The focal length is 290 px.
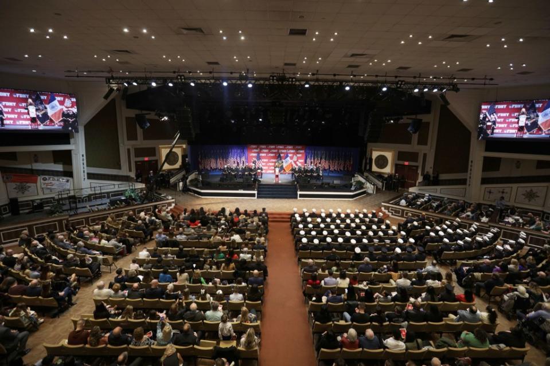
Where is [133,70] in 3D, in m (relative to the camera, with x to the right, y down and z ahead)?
(-7.49, -5.95, 15.18)

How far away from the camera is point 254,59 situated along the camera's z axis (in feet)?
39.2

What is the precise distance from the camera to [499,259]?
10727mm

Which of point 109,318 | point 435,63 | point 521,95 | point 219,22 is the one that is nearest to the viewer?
point 109,318

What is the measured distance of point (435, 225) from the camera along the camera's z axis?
50.9 ft

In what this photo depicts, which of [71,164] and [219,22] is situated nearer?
[219,22]

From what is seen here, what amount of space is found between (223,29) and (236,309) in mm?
7972

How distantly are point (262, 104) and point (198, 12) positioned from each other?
12.5 m

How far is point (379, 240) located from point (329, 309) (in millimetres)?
5890

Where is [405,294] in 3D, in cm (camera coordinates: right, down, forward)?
(350, 299, 768)

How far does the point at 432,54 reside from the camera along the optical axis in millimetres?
10727

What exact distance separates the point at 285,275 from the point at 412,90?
1254cm

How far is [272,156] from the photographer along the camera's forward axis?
2898cm

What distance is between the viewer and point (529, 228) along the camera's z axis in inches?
552

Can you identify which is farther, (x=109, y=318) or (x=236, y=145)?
(x=236, y=145)

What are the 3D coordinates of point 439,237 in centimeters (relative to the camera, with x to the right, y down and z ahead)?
(738, 244, 1286)

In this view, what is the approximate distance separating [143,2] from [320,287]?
28.6 feet

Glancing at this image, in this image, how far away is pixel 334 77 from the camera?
605 inches

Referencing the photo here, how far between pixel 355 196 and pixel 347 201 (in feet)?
4.58

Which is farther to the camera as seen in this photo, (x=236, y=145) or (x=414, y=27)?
(x=236, y=145)

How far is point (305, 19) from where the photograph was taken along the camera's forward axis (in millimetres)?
7637

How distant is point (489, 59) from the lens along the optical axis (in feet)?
36.3

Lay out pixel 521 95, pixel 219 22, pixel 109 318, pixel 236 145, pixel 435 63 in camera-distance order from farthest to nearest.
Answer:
pixel 236 145
pixel 521 95
pixel 435 63
pixel 219 22
pixel 109 318
